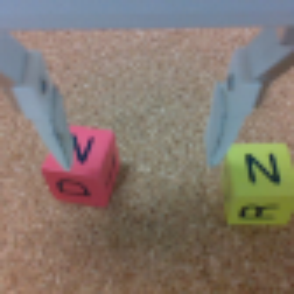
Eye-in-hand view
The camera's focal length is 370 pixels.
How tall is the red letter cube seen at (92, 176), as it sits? ~1.5 in
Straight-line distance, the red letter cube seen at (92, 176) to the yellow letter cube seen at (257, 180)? ~3.6 in
